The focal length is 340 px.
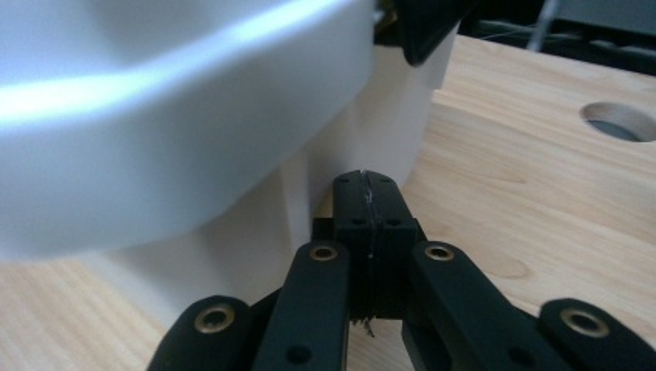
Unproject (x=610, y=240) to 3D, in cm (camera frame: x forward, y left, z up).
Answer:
(17.4, -14.7, -2.9)

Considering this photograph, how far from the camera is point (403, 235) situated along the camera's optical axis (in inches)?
3.05

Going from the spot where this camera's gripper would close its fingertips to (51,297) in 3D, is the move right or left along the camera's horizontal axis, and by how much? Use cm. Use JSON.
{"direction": "left", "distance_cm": 14.1}

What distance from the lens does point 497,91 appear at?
0.902ft

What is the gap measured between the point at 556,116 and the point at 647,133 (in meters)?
0.062

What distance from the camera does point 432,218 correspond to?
0.187 m

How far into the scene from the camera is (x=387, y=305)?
0.269 ft

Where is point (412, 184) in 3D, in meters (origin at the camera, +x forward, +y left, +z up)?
(0.205, -0.052, 0.000)

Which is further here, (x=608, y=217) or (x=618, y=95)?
(x=618, y=95)

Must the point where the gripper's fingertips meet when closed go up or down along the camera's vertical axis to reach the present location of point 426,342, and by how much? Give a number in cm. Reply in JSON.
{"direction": "down", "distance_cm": 2.7}

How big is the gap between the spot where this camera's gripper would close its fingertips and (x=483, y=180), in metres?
0.128

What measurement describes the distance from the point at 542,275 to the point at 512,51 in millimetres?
251

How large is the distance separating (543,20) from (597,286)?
1540 millimetres

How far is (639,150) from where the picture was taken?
0.725 ft

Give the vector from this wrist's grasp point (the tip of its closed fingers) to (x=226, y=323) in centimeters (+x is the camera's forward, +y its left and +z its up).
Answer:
(-5.5, 2.6, -1.7)

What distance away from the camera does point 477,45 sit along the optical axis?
0.336m

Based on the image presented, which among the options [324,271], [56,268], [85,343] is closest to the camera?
[324,271]

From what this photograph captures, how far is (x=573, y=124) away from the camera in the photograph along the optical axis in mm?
243

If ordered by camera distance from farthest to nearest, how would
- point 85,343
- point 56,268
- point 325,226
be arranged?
point 56,268, point 85,343, point 325,226

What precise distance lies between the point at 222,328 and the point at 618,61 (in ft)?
6.259

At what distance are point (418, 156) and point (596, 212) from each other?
0.337 feet

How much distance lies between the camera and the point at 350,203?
89 mm

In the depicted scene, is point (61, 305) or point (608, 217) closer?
point (61, 305)

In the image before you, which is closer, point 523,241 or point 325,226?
point 325,226

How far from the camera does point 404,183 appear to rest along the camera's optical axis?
0.669 ft

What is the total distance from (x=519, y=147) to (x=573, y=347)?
8.08 inches

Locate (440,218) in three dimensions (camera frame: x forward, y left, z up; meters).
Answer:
(0.187, -0.063, -0.019)
